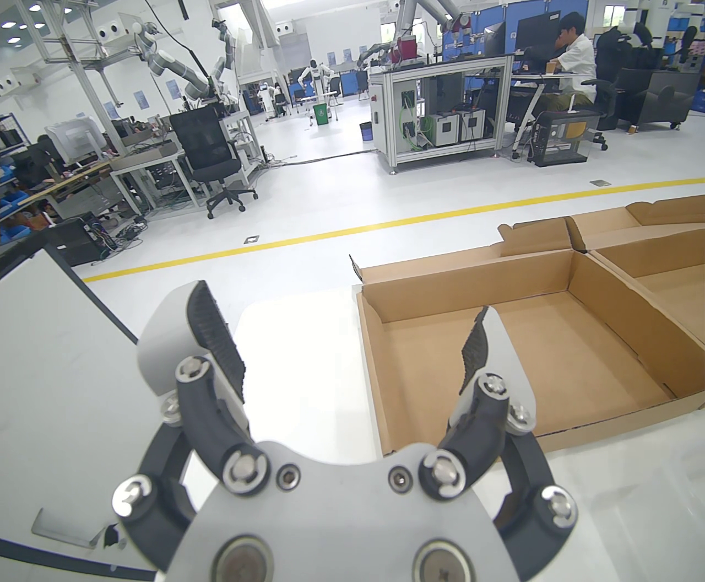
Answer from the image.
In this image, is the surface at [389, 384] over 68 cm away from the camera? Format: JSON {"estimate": false}
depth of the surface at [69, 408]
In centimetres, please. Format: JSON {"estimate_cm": 36.2}
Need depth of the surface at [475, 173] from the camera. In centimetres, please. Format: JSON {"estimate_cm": 261.7}
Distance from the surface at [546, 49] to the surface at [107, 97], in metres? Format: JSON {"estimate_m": 5.581}
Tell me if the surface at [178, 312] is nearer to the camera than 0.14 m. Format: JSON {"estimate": true}
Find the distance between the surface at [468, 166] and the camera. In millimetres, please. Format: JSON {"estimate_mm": 2766}
